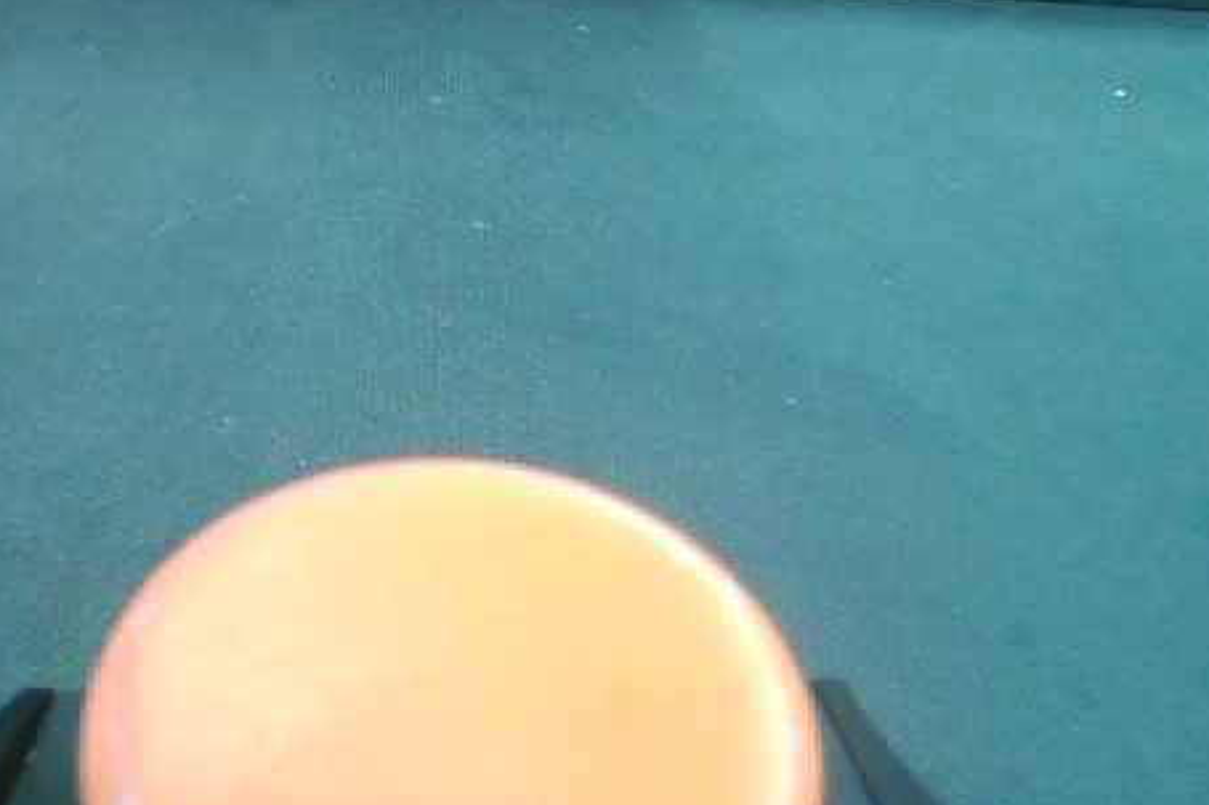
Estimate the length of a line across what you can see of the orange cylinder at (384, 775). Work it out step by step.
True span ~ 4.5 cm
Opposite edges: (81, 775), (819, 775)
Span in the image = 819 - 81 = 738 px
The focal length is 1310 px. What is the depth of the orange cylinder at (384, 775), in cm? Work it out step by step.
Depth = focal length * true span / span in the image = 1310 * 4.5 / 738 = 8.0 cm
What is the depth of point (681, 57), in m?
0.772
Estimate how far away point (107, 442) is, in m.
0.512
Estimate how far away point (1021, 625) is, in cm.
47.8
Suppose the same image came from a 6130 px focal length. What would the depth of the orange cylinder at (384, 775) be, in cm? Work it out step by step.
Depth = focal length * true span / span in the image = 6130 * 4.5 / 738 = 37.4 cm
